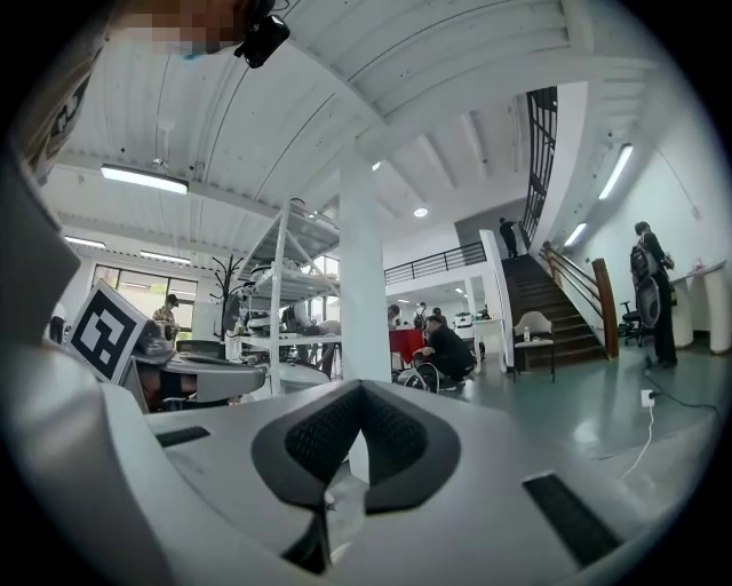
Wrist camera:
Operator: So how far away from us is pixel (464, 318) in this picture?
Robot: The camera is 409.8 cm from pixel (464, 318).
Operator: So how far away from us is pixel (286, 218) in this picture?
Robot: The camera is 92.7 cm from pixel (286, 218).
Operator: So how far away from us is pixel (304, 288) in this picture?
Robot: The camera is 133.6 cm from pixel (304, 288).
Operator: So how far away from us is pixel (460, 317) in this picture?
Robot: The camera is 416.8 cm from pixel (460, 317).
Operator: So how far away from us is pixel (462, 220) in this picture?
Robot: The camera is 519.6 cm from pixel (462, 220).
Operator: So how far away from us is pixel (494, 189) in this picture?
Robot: The camera is 432.7 cm from pixel (494, 189).
